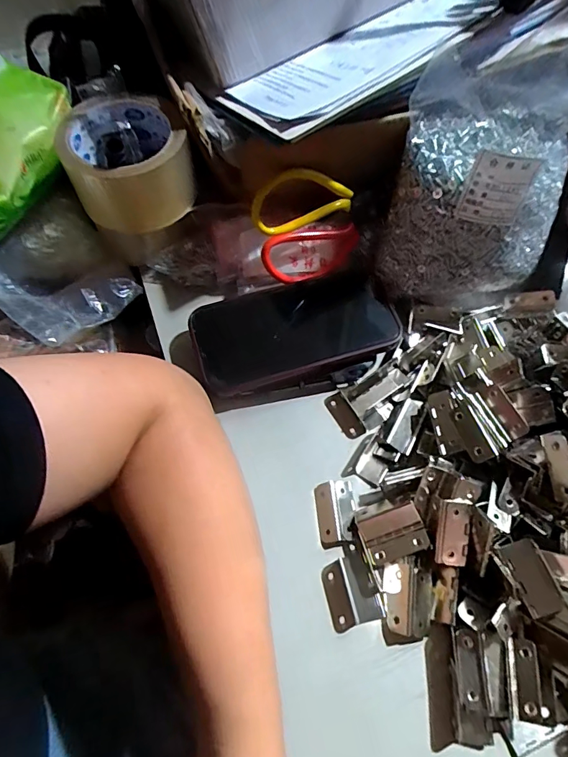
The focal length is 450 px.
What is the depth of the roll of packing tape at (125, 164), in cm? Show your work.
Opposite edges: (57, 156), (191, 156)
Physical size ≈ 10.6 cm
Size in the image = 191 - 57 = 134 px
Depth = focal length · physical size / size in the image = 450 · 10.6 / 134 = 35.6 cm
